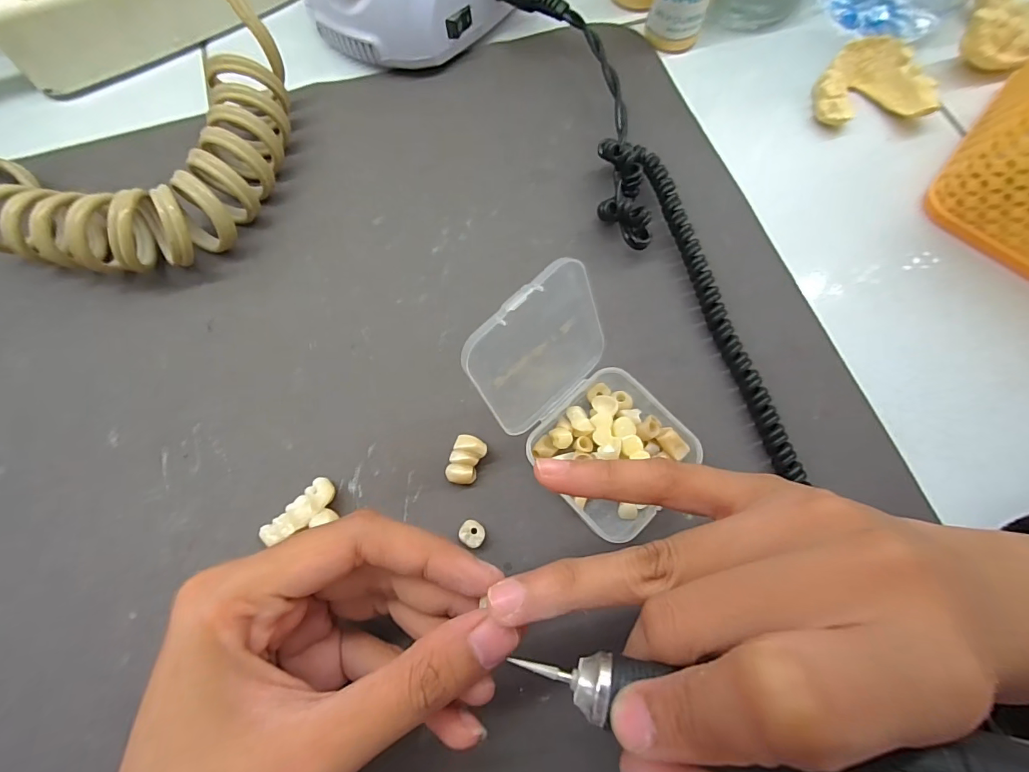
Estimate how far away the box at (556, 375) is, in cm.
16.8
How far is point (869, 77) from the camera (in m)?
0.24
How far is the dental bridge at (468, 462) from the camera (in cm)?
19.2
